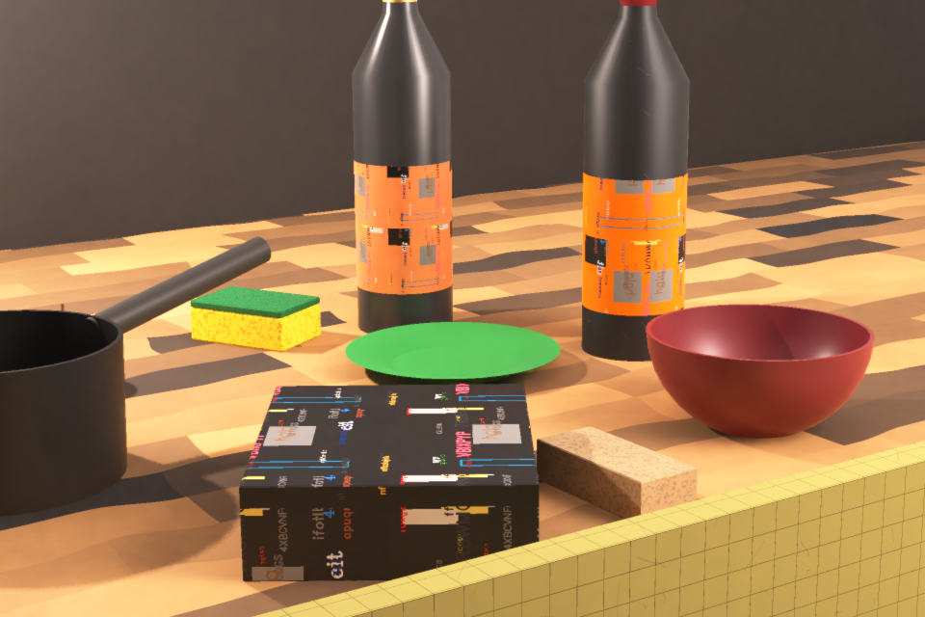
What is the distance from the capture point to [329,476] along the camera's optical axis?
3.013 ft

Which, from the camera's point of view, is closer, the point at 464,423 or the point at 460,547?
the point at 460,547

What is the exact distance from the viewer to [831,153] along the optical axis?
98.52 inches

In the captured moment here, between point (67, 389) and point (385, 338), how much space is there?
410 mm

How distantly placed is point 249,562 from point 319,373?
1.401ft

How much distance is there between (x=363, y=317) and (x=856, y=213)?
813mm

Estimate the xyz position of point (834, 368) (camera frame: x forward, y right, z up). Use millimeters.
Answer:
(1112, 258, -42)

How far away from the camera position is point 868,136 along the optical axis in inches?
100.91

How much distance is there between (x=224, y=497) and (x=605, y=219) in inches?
17.59

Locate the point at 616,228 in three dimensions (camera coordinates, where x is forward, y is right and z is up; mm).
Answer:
(1337, 128, 66)

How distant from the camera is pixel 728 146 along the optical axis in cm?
240.5

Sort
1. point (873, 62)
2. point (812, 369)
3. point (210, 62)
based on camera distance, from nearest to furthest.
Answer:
point (812, 369), point (210, 62), point (873, 62)

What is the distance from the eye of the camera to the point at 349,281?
1.661 metres

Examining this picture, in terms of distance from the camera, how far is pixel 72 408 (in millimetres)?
1030

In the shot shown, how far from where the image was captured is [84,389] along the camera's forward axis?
40.77 inches

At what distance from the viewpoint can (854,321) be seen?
1.202m

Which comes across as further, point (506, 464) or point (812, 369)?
point (812, 369)

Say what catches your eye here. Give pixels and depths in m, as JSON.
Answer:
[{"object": "box", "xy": [614, 472], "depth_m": 1.010}, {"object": "bottle", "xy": [403, 174], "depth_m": 1.407}]
